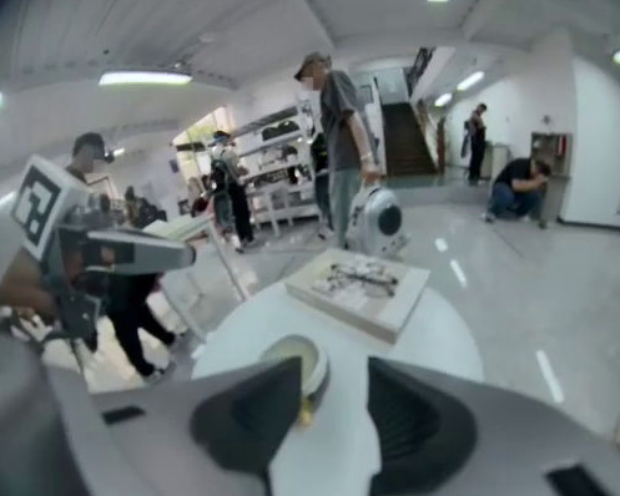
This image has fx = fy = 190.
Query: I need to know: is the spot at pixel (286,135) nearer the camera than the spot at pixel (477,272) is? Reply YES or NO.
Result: NO
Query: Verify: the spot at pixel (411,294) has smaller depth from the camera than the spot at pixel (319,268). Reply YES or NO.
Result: YES
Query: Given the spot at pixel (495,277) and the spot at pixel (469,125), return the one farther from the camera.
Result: The spot at pixel (469,125)
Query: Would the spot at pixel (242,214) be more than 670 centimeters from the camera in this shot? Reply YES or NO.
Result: NO
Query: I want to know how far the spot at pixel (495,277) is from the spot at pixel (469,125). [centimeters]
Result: 345 centimeters
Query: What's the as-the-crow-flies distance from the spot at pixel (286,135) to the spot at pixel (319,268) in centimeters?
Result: 302 centimeters
